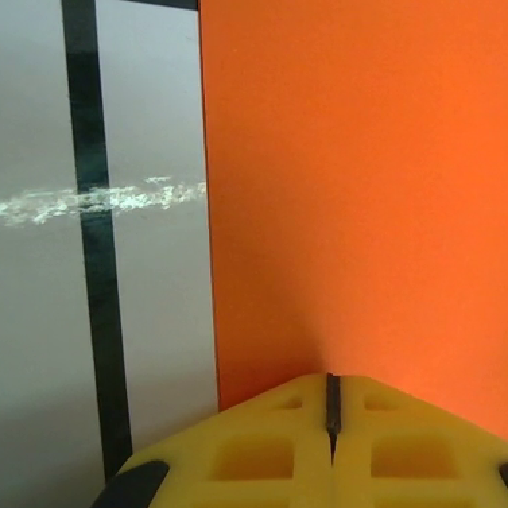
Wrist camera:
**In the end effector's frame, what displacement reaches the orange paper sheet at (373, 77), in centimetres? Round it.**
1cm to the right / 5cm up / 3cm forward

